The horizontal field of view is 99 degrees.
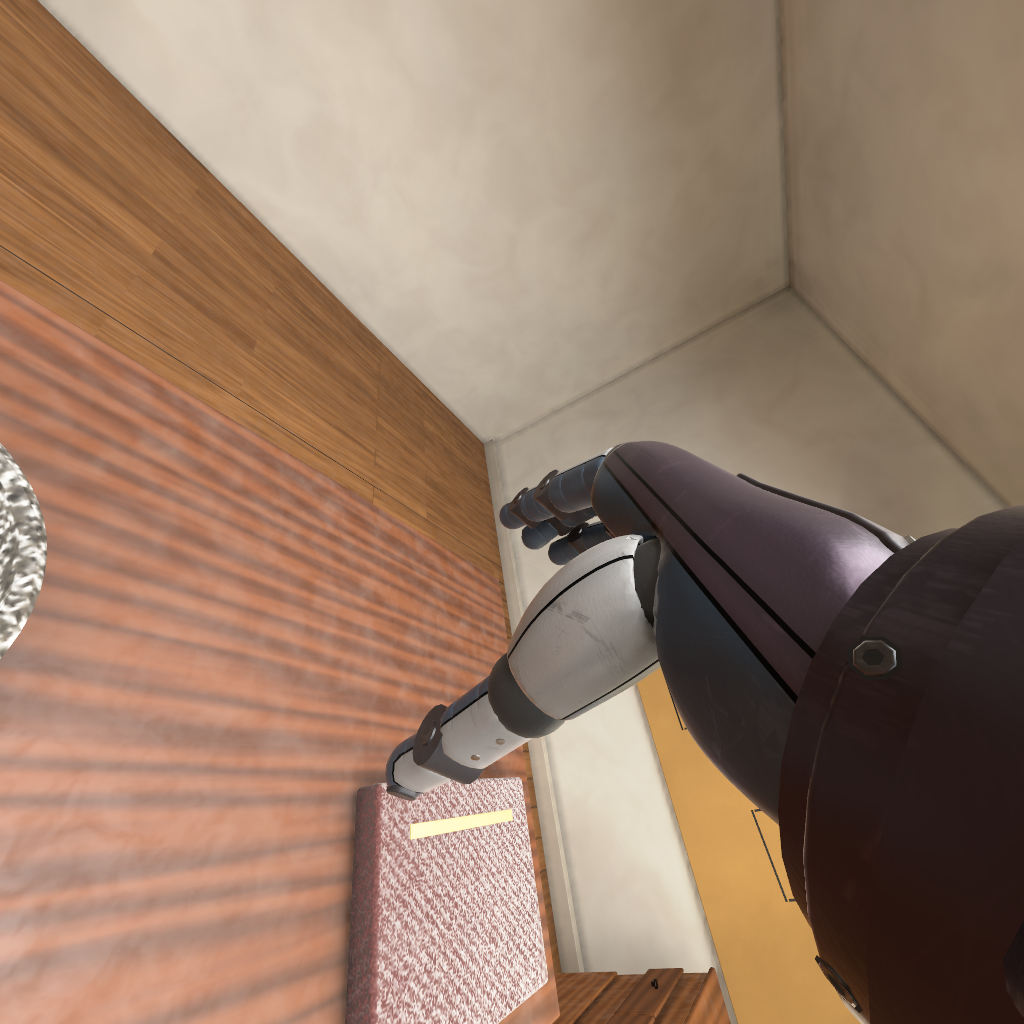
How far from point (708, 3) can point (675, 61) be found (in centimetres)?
21.0

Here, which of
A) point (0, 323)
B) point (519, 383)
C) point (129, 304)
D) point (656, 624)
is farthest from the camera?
point (519, 383)

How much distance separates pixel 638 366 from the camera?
3633 millimetres

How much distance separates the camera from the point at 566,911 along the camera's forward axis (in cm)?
218.8

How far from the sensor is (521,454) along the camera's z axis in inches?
152.96

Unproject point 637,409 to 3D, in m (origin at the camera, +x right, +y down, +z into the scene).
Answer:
(0.996, -0.813, 3.440)

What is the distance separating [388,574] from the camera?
3.210 feet

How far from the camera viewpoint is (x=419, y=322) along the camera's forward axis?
9.992 feet

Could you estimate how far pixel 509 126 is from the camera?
2.252 metres

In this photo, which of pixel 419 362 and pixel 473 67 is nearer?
pixel 473 67

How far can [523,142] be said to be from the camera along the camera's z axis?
231.3 cm

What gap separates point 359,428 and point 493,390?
1466mm

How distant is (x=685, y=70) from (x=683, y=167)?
421 mm

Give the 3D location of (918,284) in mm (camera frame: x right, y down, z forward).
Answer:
(1852, -1036, 1976)

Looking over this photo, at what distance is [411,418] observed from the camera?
3.052m

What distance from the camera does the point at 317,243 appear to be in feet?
8.396

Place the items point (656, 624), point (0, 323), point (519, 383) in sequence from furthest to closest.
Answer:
point (519, 383)
point (0, 323)
point (656, 624)

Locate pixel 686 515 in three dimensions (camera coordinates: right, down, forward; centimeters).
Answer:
(3.0, 0.1, 7.4)

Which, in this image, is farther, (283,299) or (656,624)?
(283,299)

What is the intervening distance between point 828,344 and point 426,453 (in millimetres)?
2785

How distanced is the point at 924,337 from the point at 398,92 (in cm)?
279.7

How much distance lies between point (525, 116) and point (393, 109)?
66.1 centimetres

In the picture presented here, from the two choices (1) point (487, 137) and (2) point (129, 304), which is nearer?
(2) point (129, 304)
